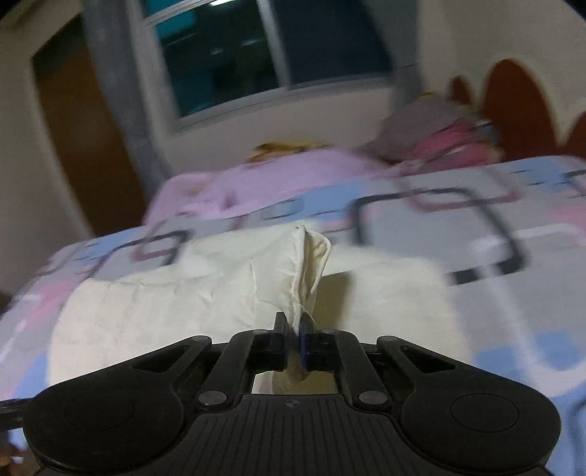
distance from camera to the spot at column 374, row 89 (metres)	1.5
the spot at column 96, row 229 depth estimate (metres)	2.0
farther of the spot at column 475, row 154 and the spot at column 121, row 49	spot at column 121, row 49
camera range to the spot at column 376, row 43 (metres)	1.4
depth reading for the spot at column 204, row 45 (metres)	1.4
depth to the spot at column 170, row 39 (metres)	1.3
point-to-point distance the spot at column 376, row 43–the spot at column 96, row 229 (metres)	2.8
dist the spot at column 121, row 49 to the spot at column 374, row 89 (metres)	1.8
